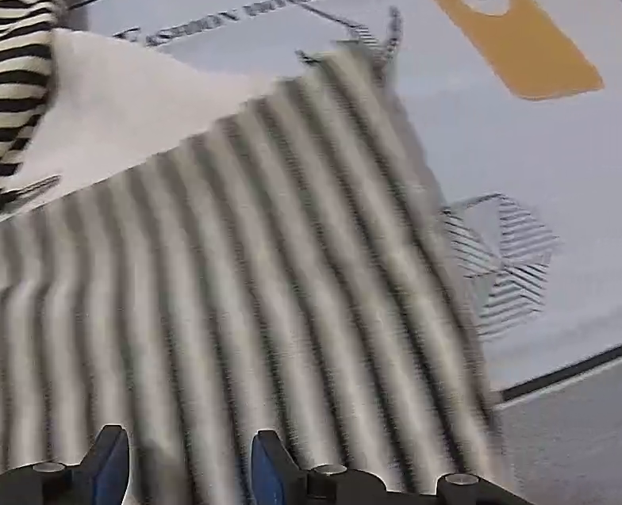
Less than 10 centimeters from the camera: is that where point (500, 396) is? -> no
